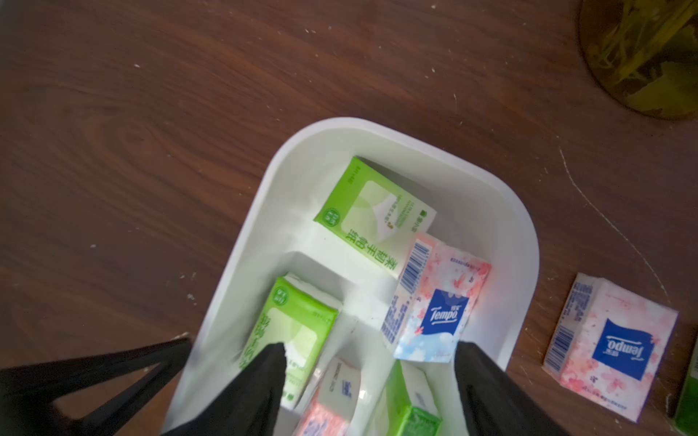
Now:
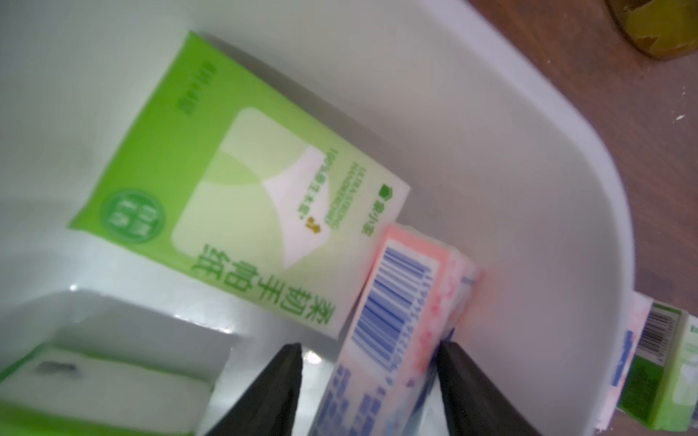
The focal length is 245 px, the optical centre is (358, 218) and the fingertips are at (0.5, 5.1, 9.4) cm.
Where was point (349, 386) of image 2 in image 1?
[397, 302]
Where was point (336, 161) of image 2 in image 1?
[401, 199]
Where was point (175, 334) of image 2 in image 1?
[329, 276]
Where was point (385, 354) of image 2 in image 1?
[410, 287]
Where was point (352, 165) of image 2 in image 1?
[408, 201]
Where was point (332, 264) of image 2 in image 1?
[397, 243]
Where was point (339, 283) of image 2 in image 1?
[401, 252]
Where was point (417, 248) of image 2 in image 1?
[425, 241]
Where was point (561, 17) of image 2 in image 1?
[566, 109]
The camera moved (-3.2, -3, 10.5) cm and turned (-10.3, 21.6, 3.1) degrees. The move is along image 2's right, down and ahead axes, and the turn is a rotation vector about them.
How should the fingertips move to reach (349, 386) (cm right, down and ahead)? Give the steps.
Match in image 1: (397, 302)
Lens distortion: small
Without the rotation = (397, 302) rotated by (10.3, -21.6, -3.1) degrees = (307, 256)
Parallax in y = 256 - 386 = -130 px
Pixels from centre = 256 - 218 = 38 px
Depth = (focal length * move down - pixels from centre * move ahead) / parallax = (245 * (-3) - 38 * 10.5) / (-130) = (-735 - 399) / (-130) = -1134 / (-130) = 8.7 cm
Right of the camera: about -0.3 cm
Down from the camera: about 5.6 cm
From the fingertips = (right, down, depth) - fingertips = (-0.3, 5.6, 8.7) - (0.5, 5.1, 9.4) = (-0.8, 0.5, -0.7) cm
Between the fingers? yes
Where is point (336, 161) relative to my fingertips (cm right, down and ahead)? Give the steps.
Match in image 1: (401, 199)
Lens distortion: small
Without the rotation = (401, 199) rotated by (10.3, -21.6, -3.1) degrees = (305, 153)
Parallax in x = 305 - 336 = -31 px
Pixels from centre = 305 - 358 = -53 px
Depth = (focal length * move right - pixels from centre * move ahead) / parallax = (245 * (-3.2) - (-53) * 10.5) / (-31) = (-784 - (-556.5)) / (-31) = -227.5 / (-31) = 7.3 cm
Right of the camera = (x - centre x) * depth / focal length = (336 - 358) * 7.3 / 245 = -0.7 cm
Down from the camera = (y - centre y) * depth / focal length = (161 - 218) * 7.3 / 245 = -1.7 cm
From the fingertips = (right, down, depth) - fingertips = (-0.7, -1.7, 7.3) - (0.5, 5.1, 9.4) = (-1.2, -6.8, -2.1) cm
Between the fingers? no
